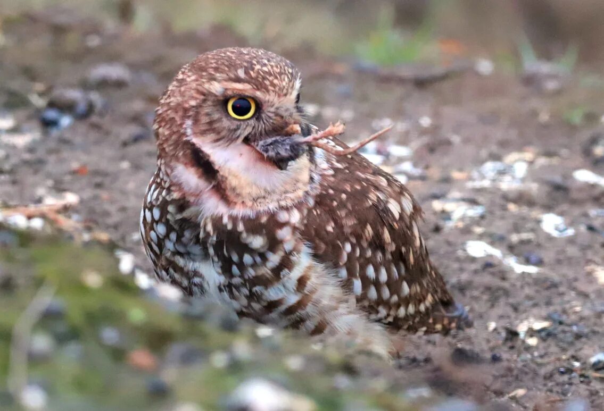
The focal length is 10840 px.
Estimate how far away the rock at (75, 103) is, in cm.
480.0
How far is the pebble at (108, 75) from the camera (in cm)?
521.9
